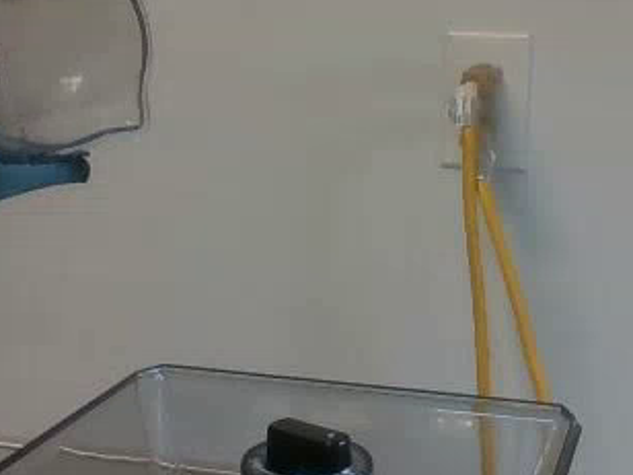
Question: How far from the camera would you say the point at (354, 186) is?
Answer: Roughly 120 centimeters.

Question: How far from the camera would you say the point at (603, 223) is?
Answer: Roughly 114 centimeters.

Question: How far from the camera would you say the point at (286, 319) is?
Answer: Roughly 125 centimeters.

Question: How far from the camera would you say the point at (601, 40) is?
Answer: Roughly 111 centimeters.

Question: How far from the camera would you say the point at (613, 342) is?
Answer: Roughly 116 centimeters.

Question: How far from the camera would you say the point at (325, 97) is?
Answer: Roughly 119 centimeters.

